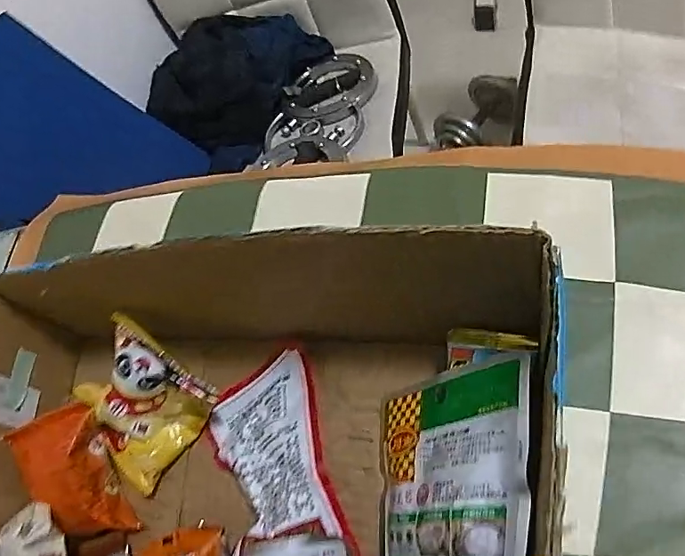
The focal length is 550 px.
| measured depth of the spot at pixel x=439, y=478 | 20.8cm |
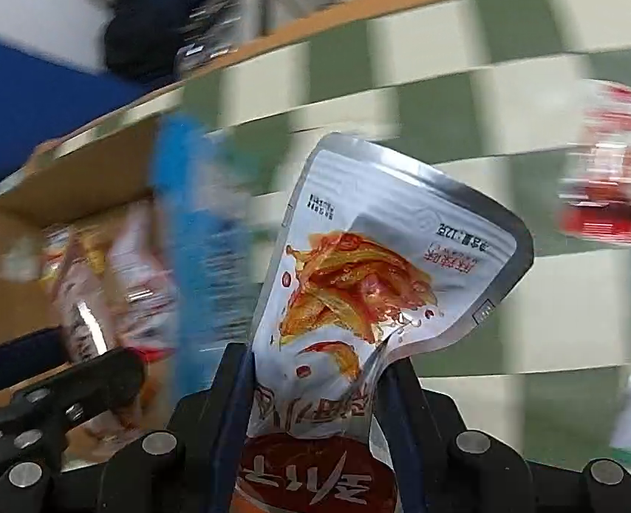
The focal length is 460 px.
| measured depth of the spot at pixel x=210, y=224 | 29.8cm |
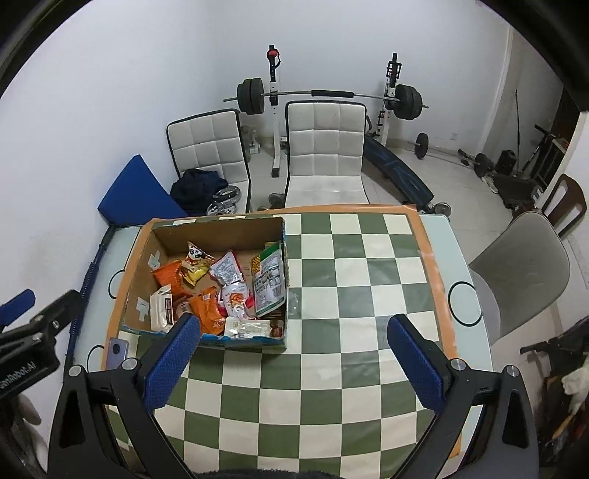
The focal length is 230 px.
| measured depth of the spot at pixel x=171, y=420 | 31.3cm |
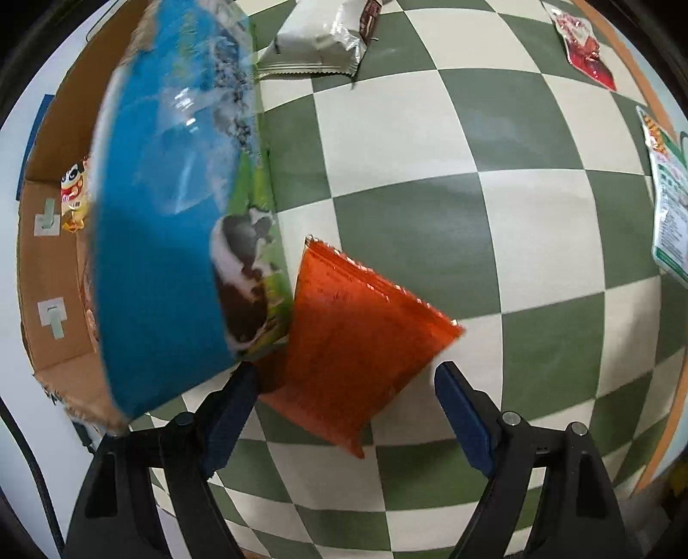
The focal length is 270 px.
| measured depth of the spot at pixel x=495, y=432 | 6.1cm |
